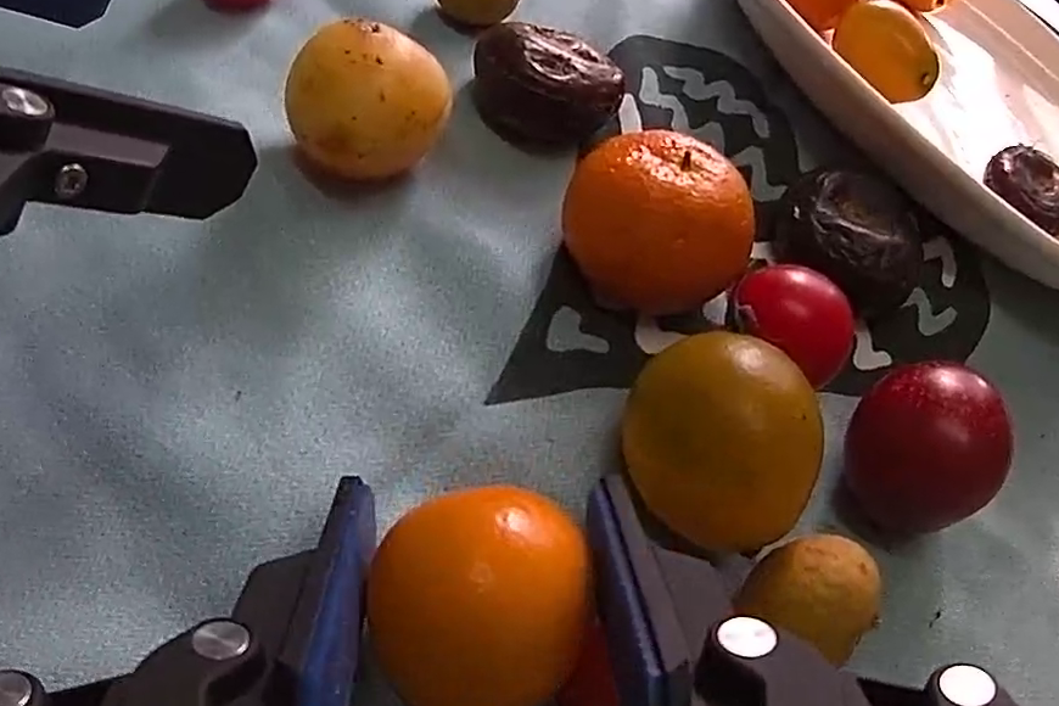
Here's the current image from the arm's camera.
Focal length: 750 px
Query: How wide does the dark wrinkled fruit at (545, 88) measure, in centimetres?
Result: About 4.0 cm
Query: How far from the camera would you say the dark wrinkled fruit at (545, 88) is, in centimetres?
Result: About 18.5 cm
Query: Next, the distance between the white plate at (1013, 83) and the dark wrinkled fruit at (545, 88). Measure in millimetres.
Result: About 294 mm
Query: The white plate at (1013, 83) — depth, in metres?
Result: About 0.308 m
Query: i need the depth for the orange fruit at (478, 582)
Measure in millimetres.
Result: About 100 mm
